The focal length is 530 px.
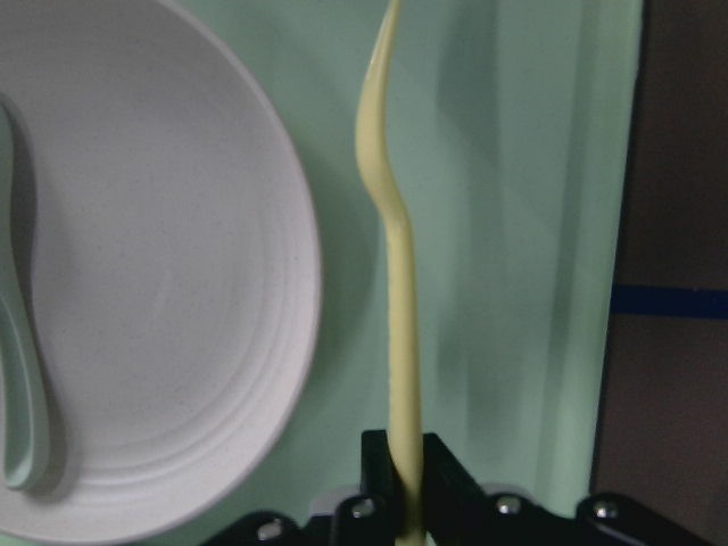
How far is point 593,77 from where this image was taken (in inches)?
6.61

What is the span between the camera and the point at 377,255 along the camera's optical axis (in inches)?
7.25

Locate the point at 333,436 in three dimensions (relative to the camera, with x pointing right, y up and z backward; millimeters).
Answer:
(-12, -60, -195)

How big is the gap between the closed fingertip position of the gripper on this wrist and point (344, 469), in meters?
0.04

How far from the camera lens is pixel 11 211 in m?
0.19

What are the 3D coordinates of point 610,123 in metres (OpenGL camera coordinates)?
(0.078, 0.049, -0.169)

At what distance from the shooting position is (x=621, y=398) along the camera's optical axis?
180 mm

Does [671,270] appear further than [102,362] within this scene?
No

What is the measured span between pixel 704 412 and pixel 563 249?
0.07 m

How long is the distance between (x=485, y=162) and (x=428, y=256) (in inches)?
1.44

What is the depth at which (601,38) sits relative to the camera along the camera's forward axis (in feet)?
0.54

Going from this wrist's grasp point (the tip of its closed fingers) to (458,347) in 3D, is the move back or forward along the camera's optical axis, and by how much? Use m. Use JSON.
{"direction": "forward", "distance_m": 0.024}

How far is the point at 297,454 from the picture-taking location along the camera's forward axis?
19.7 centimetres

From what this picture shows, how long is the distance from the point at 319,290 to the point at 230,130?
0.06 m

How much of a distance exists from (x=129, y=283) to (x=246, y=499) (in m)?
0.09

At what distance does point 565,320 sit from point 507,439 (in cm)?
4.7

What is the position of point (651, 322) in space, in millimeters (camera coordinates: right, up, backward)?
(95, -16, -175)

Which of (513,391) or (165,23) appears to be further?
(513,391)

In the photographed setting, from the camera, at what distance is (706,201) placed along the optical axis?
16.8 cm

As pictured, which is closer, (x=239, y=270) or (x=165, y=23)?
(x=165, y=23)

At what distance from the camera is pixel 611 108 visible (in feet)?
0.55

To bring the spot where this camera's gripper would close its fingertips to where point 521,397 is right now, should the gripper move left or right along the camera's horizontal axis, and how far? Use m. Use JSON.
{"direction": "right", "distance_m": 0.042}

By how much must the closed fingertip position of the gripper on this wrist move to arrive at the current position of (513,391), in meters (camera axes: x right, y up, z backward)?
(0.039, 0.017, -0.024)

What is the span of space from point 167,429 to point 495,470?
121 mm

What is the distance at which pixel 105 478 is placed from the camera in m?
0.20
